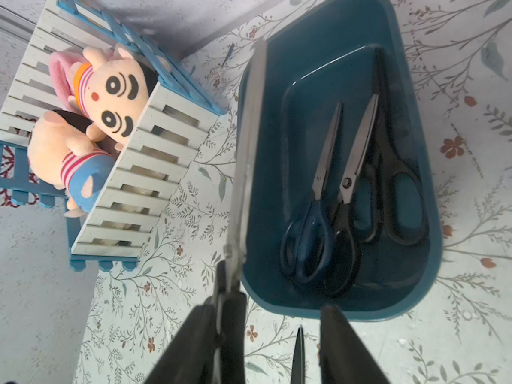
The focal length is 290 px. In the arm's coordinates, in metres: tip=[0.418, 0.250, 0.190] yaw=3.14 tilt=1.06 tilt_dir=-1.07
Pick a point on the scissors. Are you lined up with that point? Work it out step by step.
Scissors: at (383, 167)
Where the gripper would land if lowered vertically: (385, 311)
Error right in the picture ≈ -0.005 m
Error up in the picture ≈ 0.105 m
Picture right, in the arm's axes = (cos(yaw), sin(yaw)) = (cos(3.14), sin(3.14)) = (-1.000, 0.002)
Picture up, in the arm's axes = (-sin(yaw), cos(yaw)) = (-0.002, -1.000)
Move = error right × picture right + error up × picture up = -0.005 × (-1.000, 0.002) + 0.105 × (-0.002, -1.000) = (0.005, -0.105) m
Goal = tip + move = (0.418, 0.250) + (0.005, -0.105) = (0.423, 0.145) m
Distance to move = √(0.005² + (-0.105)²) = 0.105 m
Lined up (within 0.02 m)? 0.105 ≥ 0.02, so no
